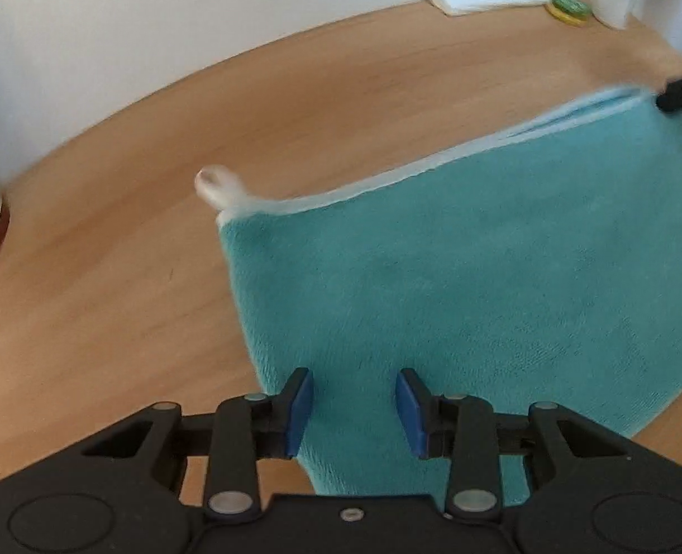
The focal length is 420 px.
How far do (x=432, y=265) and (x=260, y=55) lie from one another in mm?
226

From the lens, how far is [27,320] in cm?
21.2

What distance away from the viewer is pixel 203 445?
93mm

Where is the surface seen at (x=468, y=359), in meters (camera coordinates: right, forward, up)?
(0.058, 0.187, -0.038)

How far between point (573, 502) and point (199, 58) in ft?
1.13

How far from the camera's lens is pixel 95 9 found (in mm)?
211

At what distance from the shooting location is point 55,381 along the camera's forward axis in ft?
0.64

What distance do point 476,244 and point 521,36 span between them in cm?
24.4

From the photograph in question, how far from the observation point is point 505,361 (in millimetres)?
185

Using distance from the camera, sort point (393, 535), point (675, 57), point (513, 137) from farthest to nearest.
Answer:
point (675, 57)
point (513, 137)
point (393, 535)

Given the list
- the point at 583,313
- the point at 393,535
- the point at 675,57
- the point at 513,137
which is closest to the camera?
the point at 393,535

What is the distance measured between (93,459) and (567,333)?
0.20 metres

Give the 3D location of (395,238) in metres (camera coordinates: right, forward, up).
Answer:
(0.028, 0.216, 0.020)

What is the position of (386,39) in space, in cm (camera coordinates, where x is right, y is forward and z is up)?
(3.6, 30.9, 19.4)

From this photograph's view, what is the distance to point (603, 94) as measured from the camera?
259 millimetres

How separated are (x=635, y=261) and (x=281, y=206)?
0.672 ft

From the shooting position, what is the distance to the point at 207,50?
11.23 inches

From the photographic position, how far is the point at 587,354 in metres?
0.18

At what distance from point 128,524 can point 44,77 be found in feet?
1.03

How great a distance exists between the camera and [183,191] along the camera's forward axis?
0.25m

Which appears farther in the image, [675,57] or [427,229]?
[675,57]

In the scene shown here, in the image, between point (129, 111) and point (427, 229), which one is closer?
point (427, 229)

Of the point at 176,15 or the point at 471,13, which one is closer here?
the point at 176,15
